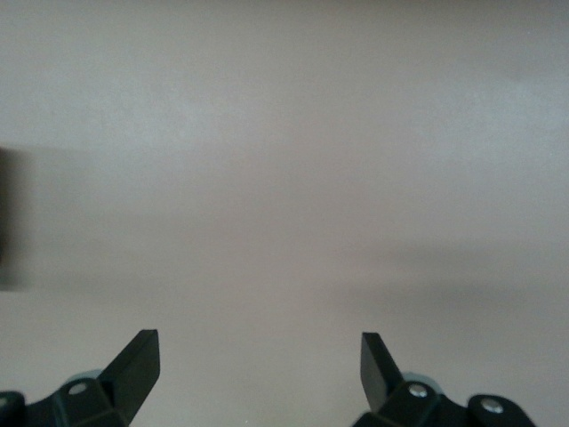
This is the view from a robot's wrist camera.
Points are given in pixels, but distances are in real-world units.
Find the distance between the spot at (294, 196) and the spot at (220, 30).
Roughly 11.4 in.
Looking at this photo, what's the depth of the spot at (313, 109)?
21.9 in from the camera.
What is the depth value of the spot at (294, 196)?
It's 22.7 in away.
Along the viewing direction, how far away is the spot at (294, 184)?
Roughly 22.6 in from the viewpoint.
distance from camera to the spot at (143, 154)?
Roughly 22.6 in.
depth of the spot at (406, 222)
Somewhere near 22.7 in.
